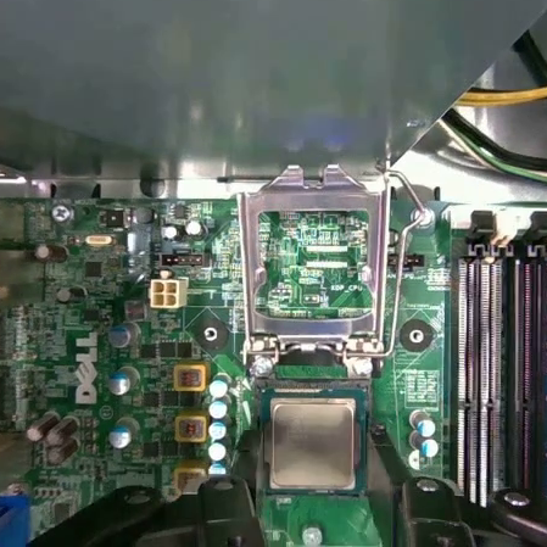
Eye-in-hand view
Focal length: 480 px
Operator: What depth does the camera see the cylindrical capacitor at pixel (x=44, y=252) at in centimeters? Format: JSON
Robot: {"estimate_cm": 16.7}
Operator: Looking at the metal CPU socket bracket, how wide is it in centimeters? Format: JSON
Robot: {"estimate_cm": 4.8}
